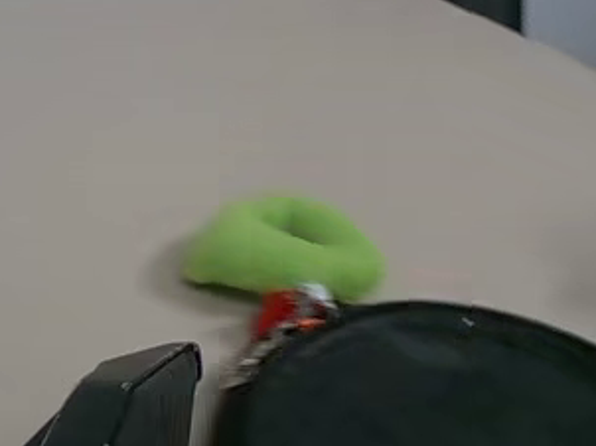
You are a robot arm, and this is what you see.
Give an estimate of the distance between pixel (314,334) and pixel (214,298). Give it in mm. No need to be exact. 48 millimetres
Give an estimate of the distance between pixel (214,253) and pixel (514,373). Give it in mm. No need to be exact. 105 millimetres
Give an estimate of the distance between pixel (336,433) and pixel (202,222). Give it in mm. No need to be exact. 129 millimetres
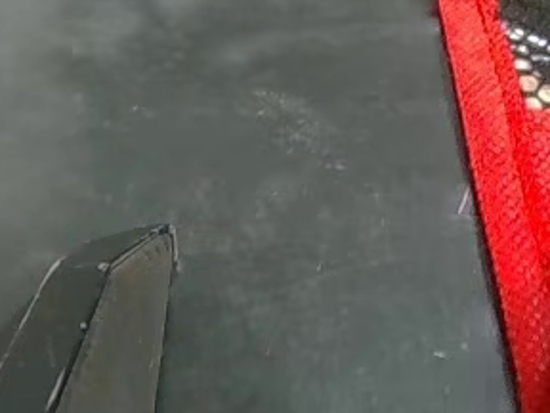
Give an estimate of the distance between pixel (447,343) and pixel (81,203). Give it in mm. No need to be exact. 60 millimetres
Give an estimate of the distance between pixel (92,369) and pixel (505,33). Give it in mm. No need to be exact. 95 millimetres
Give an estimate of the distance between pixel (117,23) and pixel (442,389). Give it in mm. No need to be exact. 87 millimetres
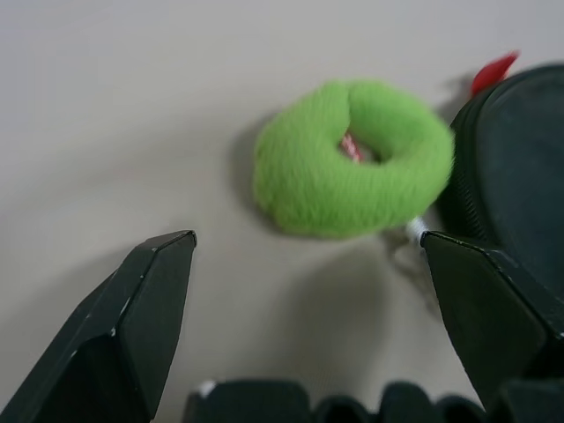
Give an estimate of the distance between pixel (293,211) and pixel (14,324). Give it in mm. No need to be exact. 80 millimetres
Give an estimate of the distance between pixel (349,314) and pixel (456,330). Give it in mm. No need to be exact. 32 millimetres
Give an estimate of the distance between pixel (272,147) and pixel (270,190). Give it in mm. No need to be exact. 14 millimetres
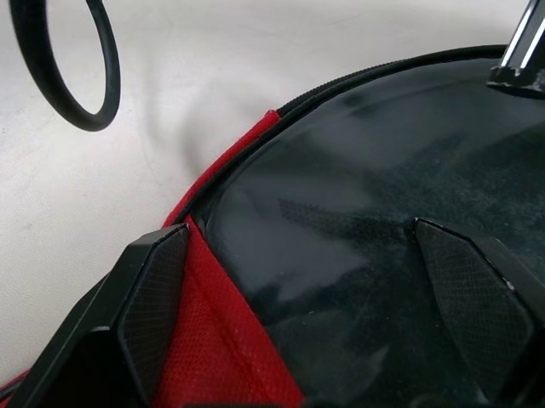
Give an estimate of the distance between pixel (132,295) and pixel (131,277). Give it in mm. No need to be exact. 5 millimetres
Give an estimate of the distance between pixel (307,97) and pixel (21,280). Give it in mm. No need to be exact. 116 millimetres
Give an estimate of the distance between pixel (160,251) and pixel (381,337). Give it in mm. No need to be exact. 61 millimetres
